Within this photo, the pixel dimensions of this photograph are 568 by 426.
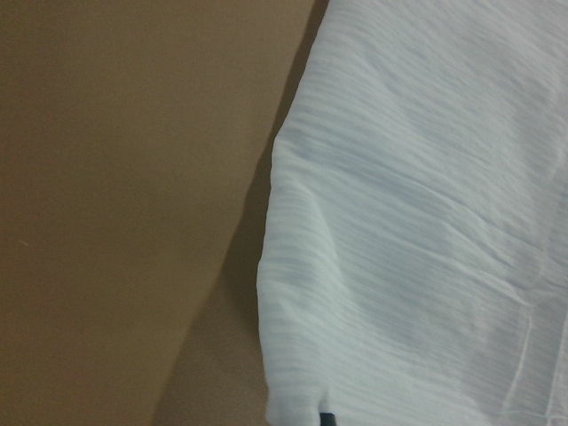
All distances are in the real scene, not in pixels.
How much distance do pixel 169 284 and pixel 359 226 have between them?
92 millimetres

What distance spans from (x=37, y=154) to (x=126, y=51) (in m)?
0.058

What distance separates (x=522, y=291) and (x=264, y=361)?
157 millimetres

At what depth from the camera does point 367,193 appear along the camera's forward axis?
0.651 feet

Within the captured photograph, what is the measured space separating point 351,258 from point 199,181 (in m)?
0.079

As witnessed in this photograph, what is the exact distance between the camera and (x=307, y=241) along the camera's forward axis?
7.17 inches

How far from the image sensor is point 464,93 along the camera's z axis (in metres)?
0.221

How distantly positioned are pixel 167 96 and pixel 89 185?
52 millimetres

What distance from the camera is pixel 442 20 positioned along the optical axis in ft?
0.713

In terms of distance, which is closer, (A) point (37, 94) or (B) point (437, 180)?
(A) point (37, 94)

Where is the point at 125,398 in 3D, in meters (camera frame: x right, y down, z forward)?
(-0.069, 0.079, 0.179)

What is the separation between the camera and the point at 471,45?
0.222 metres

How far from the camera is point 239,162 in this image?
19.2 centimetres

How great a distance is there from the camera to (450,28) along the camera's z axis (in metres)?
0.219

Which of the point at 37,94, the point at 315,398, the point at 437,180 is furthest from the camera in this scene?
the point at 437,180

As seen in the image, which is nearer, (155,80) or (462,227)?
(155,80)

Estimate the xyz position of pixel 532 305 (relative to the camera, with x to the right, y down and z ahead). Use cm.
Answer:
(14.0, 5.1, 23.1)

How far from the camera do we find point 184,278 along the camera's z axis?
0.185 m

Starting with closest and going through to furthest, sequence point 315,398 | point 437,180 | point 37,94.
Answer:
point 315,398 → point 37,94 → point 437,180

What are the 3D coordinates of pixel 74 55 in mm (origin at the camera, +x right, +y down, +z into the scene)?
(-89, -68, 175)

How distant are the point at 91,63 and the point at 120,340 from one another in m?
0.120

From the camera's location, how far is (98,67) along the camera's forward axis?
177mm

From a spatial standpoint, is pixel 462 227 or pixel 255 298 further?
pixel 462 227
